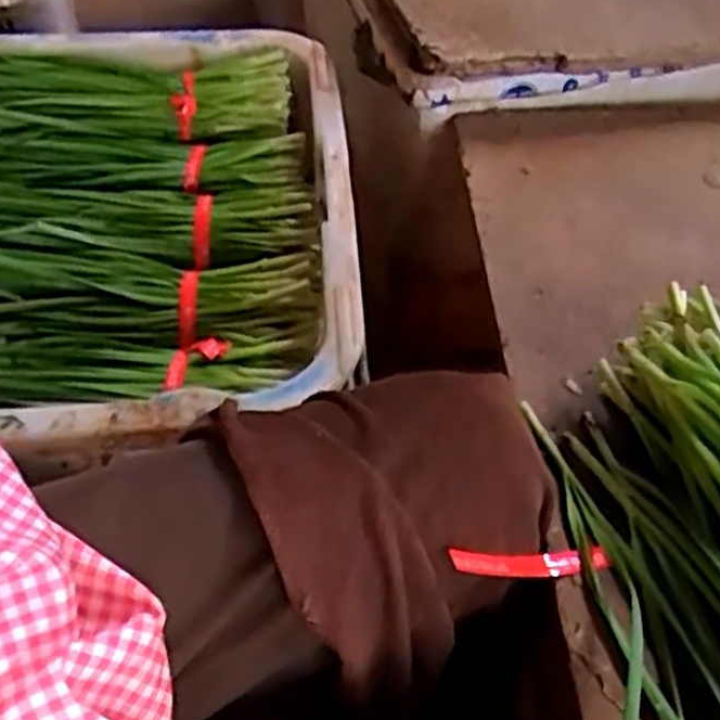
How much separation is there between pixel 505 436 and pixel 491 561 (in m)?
0.062

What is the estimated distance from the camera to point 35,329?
0.590m

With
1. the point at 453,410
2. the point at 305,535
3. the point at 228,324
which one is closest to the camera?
the point at 305,535

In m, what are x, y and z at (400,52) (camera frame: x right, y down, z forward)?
(0.034, -0.253, 0.695)

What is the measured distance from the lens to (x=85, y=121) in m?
0.728

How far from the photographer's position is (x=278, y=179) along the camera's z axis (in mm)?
701

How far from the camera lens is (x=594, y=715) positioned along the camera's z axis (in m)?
0.373

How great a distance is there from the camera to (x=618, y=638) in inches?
15.53

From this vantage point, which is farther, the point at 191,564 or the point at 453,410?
the point at 453,410

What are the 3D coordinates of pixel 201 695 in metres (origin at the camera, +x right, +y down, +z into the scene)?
(-0.072, 0.152, 0.378)

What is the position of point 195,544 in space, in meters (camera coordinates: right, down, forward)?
(-0.073, 0.083, 0.375)

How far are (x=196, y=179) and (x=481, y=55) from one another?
25.3 cm

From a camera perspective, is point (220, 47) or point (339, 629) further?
point (220, 47)

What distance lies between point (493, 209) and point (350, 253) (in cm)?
11.9

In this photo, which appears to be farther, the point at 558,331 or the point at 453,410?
the point at 558,331

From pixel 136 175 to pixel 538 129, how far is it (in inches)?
13.60

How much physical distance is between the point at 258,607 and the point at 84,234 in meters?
0.373

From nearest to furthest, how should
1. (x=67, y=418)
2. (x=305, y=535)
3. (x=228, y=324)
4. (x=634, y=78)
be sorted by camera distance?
1. (x=305, y=535)
2. (x=67, y=418)
3. (x=228, y=324)
4. (x=634, y=78)

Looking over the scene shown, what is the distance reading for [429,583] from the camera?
0.390m

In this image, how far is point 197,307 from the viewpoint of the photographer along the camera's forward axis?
60.8cm

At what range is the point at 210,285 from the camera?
61.3 cm

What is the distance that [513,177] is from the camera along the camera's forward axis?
0.650 m

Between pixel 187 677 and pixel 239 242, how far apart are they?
0.372 m
